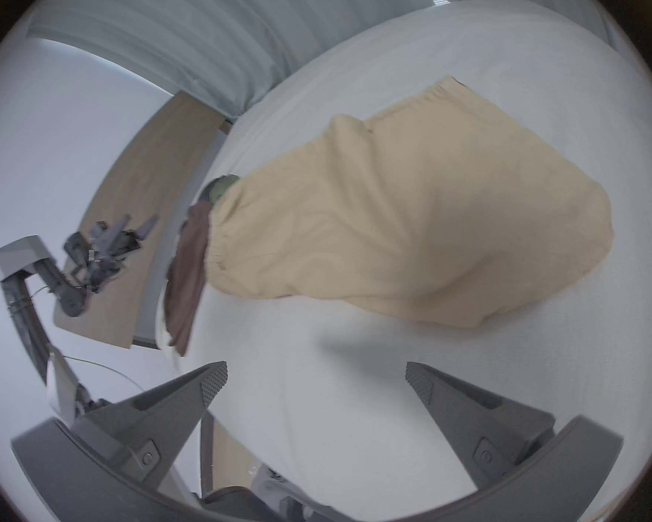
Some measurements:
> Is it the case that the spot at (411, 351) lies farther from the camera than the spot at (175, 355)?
no
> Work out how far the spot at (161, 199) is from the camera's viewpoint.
73.6 cm
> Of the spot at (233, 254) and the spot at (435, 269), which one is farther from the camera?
the spot at (233, 254)
